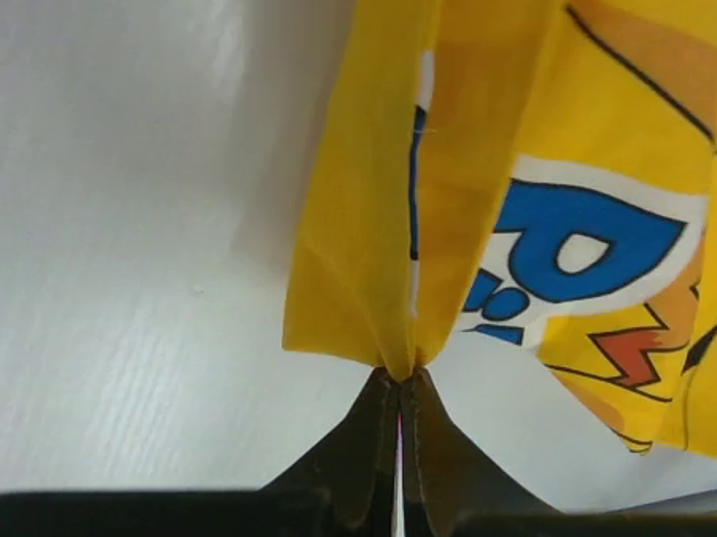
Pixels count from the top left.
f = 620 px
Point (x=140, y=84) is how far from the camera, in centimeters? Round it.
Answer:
Somewhere near 13cm.
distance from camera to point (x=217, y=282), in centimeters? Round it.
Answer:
Roughly 17cm from the viewpoint.
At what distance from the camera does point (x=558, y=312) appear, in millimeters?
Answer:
The depth is 208mm.
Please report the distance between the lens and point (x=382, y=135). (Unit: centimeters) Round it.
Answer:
Roughly 14cm from the viewpoint.
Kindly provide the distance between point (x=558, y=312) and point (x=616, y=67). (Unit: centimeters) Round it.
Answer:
Somewhere around 9cm.
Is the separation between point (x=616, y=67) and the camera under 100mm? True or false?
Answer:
False.
